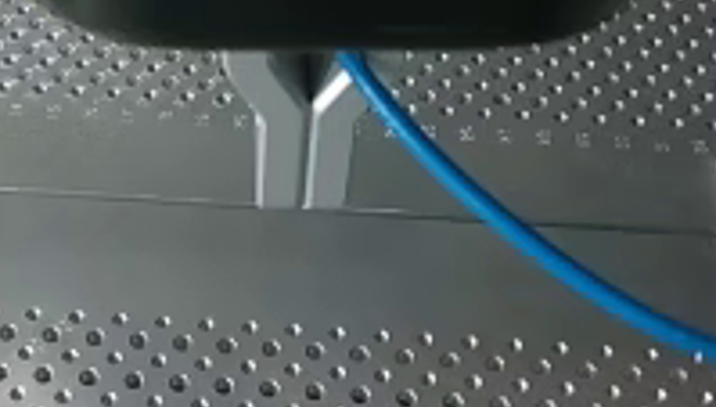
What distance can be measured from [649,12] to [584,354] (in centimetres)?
23.9

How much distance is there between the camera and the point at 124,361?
482 millimetres

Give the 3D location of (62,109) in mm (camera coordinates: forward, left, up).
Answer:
(565, 156, 49)

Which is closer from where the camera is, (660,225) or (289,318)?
(289,318)

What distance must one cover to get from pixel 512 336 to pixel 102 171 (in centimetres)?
21.4

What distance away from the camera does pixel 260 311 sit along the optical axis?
1.659ft

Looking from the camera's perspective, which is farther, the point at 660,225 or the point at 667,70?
the point at 667,70

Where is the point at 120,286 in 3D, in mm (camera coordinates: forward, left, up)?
(505, 111, -39)

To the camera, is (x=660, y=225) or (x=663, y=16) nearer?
(x=660, y=225)

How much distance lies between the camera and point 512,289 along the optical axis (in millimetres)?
530

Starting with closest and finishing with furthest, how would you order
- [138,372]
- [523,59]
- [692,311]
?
[138,372] < [692,311] < [523,59]

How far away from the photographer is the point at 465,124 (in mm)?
589

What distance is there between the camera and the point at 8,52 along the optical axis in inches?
22.98

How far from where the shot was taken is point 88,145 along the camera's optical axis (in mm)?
551

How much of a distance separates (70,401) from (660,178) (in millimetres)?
315

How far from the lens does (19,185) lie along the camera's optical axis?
1.744 feet

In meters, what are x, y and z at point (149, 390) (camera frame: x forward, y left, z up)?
(0.475, 0.091, -0.082)

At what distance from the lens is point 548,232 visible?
55.3 centimetres

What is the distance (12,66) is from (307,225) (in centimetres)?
18.9

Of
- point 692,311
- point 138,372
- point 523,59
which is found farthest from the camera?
point 523,59

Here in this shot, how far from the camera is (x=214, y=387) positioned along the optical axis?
48.0cm

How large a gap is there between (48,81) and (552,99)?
10.74 inches

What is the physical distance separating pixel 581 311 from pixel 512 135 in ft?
0.350
